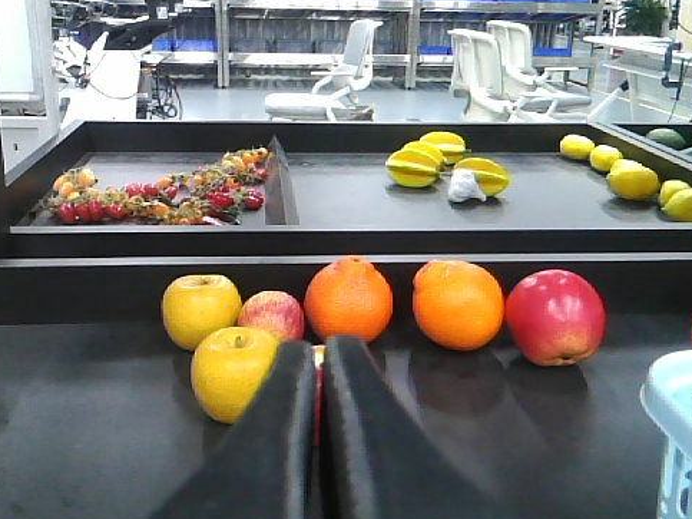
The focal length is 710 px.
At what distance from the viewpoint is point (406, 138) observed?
4.999 feet

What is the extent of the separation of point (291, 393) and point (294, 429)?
1.1 cm

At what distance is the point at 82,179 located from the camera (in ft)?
3.854

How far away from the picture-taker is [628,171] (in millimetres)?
1245

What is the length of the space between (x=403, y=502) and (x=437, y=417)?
57.9 cm

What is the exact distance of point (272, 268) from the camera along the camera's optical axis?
0.776 metres

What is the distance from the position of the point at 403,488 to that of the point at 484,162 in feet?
4.005

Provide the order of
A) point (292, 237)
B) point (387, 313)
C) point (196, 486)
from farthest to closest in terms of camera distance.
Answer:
point (292, 237) → point (387, 313) → point (196, 486)

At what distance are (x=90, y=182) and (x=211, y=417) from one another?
2.313 feet

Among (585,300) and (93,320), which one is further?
(93,320)

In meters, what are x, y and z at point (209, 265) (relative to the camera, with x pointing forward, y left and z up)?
(0.769, 0.149, -0.007)

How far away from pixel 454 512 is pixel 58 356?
0.702 m

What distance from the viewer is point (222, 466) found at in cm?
8.1

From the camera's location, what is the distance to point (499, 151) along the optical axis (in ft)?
5.142

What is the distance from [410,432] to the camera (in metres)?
0.090

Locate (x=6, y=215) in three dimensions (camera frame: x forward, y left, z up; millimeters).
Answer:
(808, 392, 50)

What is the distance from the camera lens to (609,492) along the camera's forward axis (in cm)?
55.6

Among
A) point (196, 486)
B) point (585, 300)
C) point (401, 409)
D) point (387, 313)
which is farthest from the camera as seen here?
point (387, 313)

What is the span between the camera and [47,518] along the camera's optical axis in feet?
1.626

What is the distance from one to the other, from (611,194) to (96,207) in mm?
886

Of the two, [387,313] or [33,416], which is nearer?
[33,416]

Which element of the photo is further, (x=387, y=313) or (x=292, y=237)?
(x=292, y=237)

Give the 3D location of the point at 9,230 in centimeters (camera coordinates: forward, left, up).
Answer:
(82.2, 39.4, 3.4)
